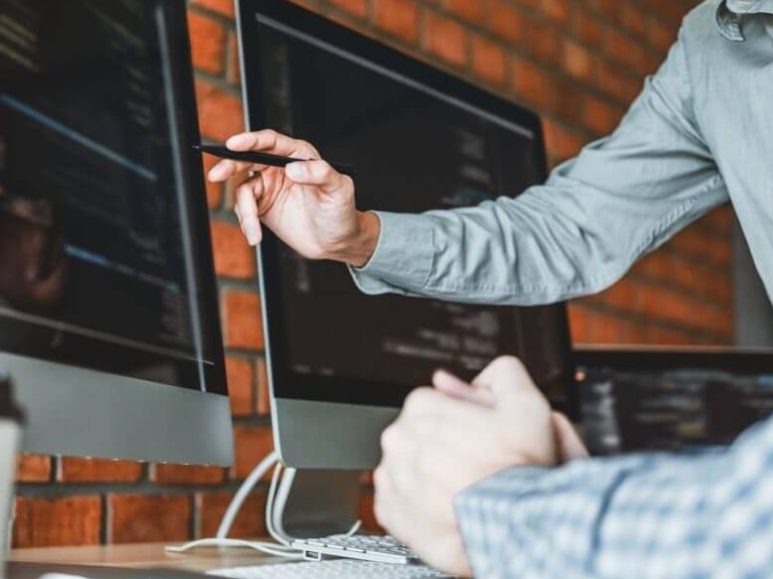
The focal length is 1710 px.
depth reading for the black stylus pen at (264, 158) (m):
1.47
depth reading for the white keyboard at (329, 570) (m):
1.34
the desktop computer monitor at (394, 171) z distance from camera (m):
1.68
the spot at pixel (436, 132) camera range (m):
1.73
the spot at pixel (243, 323) depth (m):
2.01
the spot at pixel (436, 132) / the white keyboard at (329, 570) distance (m):
0.55
the spot at pixel (154, 269) range from camera (m):
1.40
